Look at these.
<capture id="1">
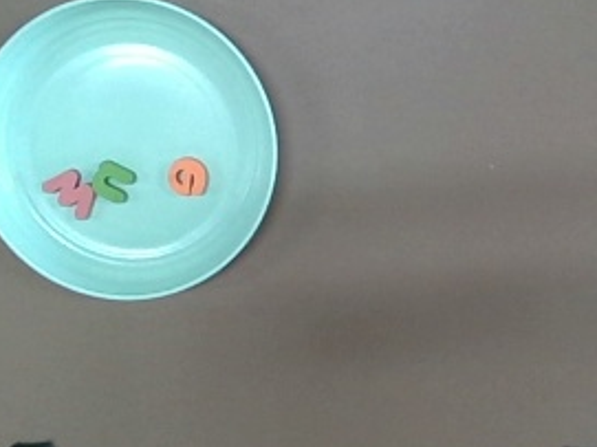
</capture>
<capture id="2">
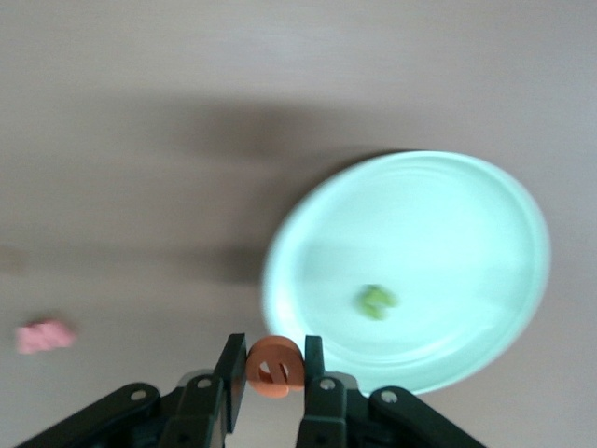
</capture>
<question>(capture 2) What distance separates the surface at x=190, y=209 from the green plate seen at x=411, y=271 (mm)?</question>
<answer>~170 mm</answer>
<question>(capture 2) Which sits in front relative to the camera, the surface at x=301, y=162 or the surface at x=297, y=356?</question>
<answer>The surface at x=297, y=356 is nearer the lens.</answer>
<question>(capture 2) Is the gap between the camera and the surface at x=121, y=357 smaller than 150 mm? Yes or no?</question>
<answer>no</answer>
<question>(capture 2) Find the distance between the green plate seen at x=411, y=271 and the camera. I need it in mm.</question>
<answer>Maybe 276 mm.</answer>
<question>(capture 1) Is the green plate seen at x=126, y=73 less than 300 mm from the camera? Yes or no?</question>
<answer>no</answer>
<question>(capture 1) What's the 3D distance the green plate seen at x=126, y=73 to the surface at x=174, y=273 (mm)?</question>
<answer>About 136 mm apart.</answer>
